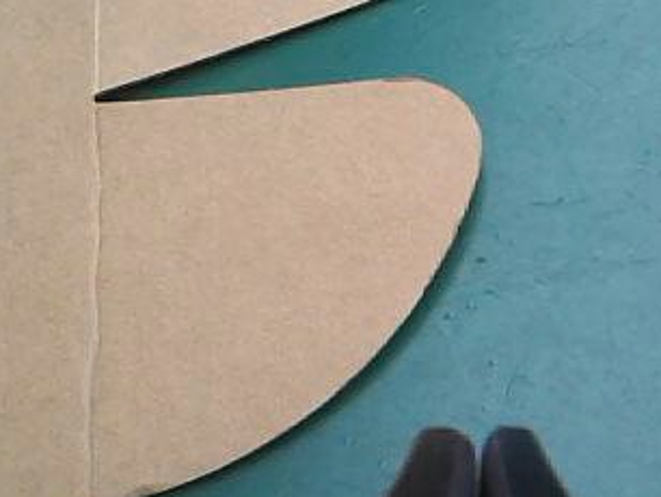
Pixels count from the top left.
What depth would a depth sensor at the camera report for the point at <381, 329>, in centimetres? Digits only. 23.9
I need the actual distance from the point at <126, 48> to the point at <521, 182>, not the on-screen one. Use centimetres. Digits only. 10.7
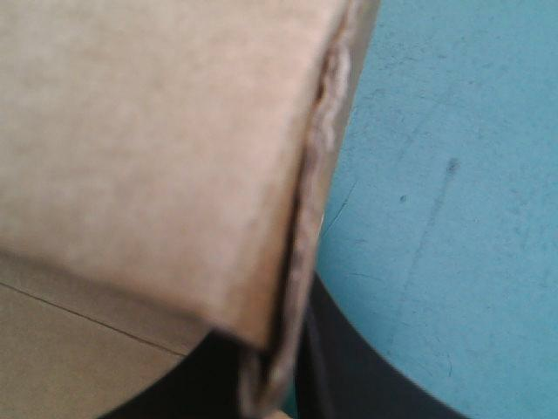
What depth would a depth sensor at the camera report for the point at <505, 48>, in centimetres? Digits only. 28.8
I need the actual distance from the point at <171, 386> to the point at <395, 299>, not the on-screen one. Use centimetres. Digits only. 21.7
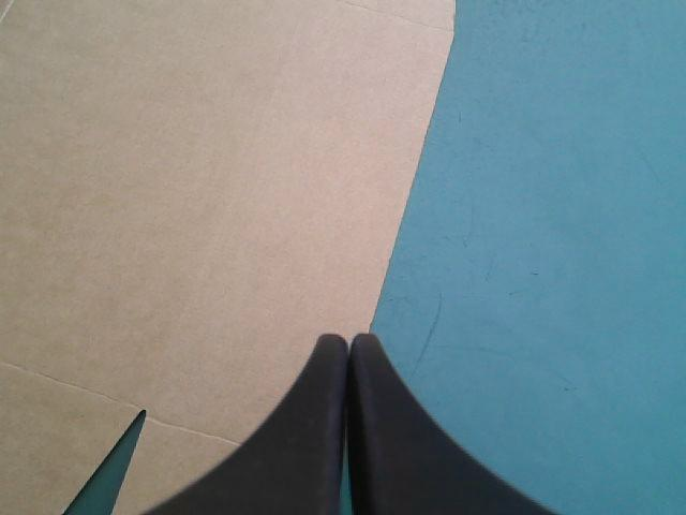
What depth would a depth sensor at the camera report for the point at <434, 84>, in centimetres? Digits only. 34.2
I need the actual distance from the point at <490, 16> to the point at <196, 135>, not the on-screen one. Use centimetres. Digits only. 21.0
